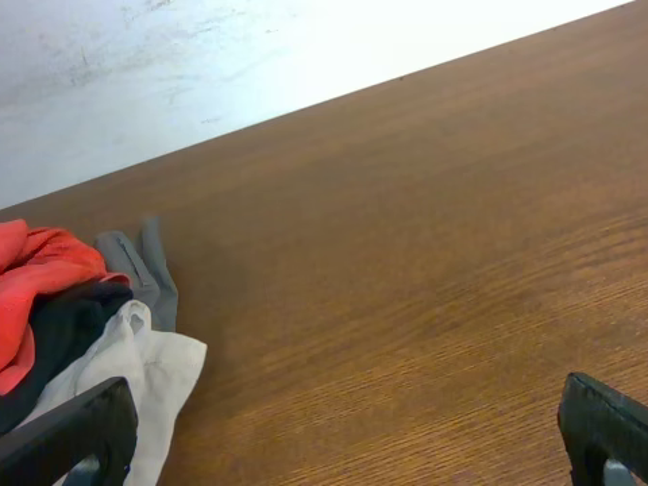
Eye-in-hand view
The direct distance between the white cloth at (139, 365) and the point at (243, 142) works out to 37.1 centimetres.
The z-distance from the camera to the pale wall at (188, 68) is 55.2 centimetres.
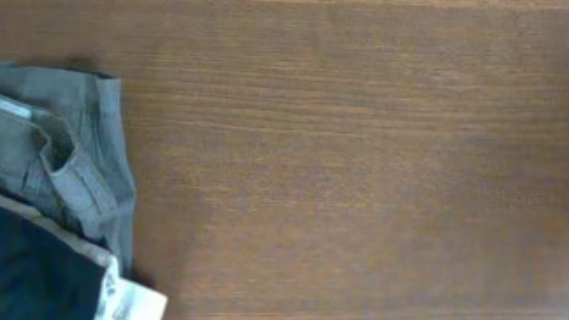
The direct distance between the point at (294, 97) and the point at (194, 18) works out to 10.1 centimetres.
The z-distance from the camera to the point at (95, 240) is 39.4 centimetres.
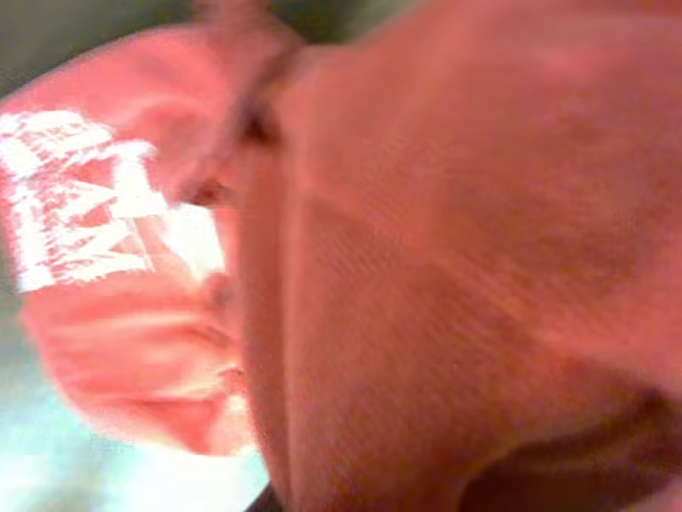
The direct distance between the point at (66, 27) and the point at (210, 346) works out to 19.8 centimetres.
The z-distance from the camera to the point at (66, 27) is 26.4 centimetres.
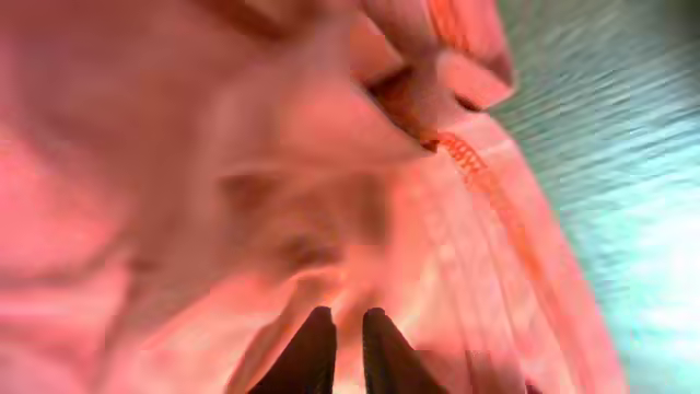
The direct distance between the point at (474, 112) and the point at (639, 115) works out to 3.8 centimetres.
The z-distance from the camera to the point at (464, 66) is 8.9 centimetres.
